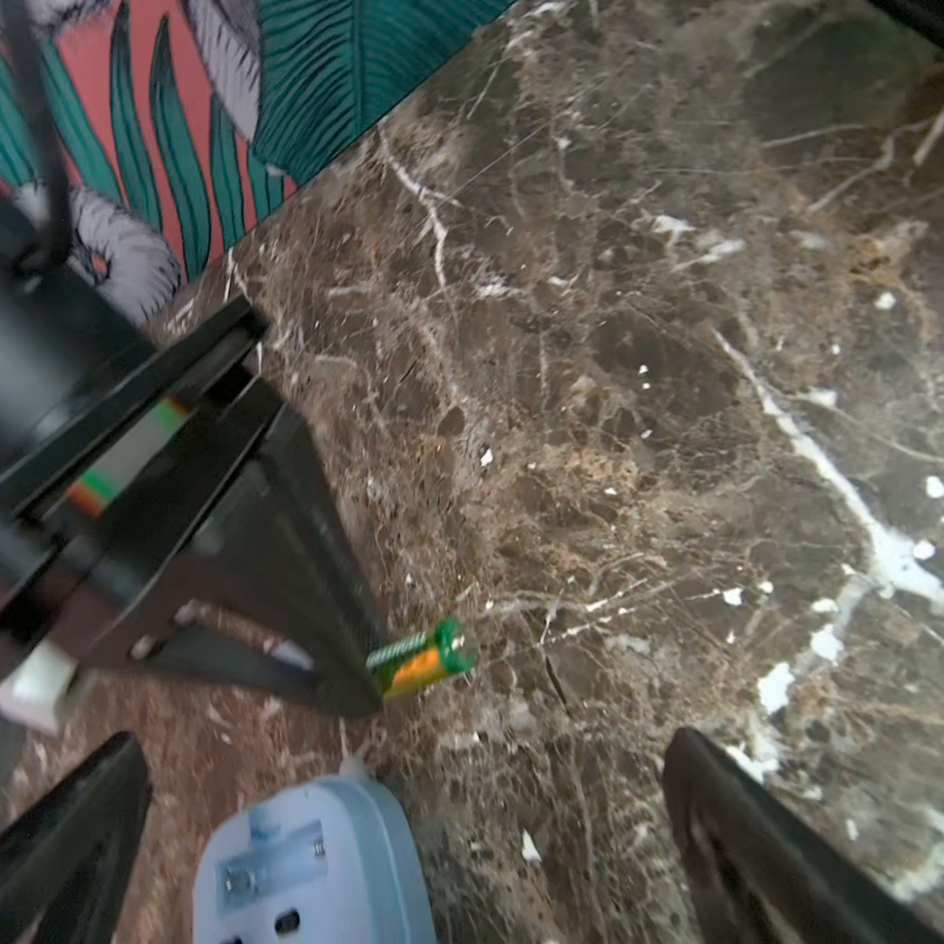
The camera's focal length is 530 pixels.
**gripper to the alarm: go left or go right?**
Left.

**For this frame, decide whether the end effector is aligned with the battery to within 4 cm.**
Yes.

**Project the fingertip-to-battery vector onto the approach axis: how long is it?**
4.3 cm.

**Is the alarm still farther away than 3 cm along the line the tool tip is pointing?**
Yes.

